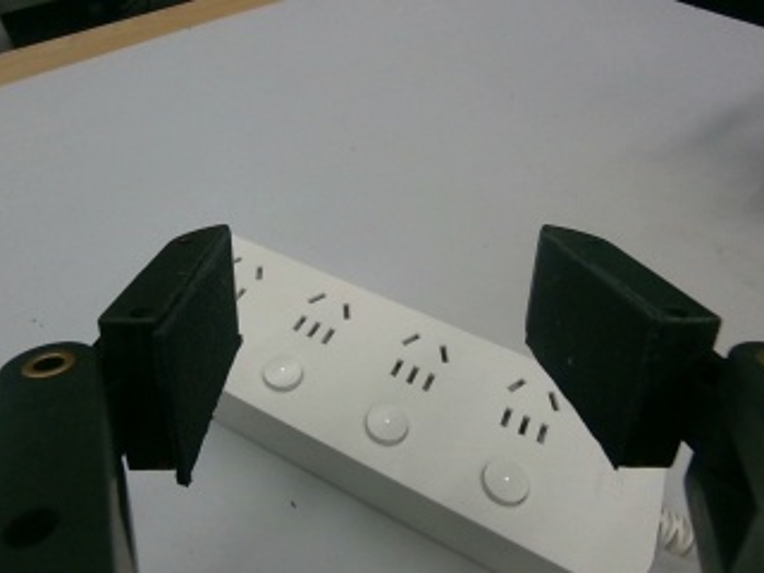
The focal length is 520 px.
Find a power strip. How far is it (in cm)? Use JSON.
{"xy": [428, 419], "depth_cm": 18.0}
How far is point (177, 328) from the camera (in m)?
0.079
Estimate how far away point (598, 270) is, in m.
0.089
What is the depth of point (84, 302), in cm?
25.0
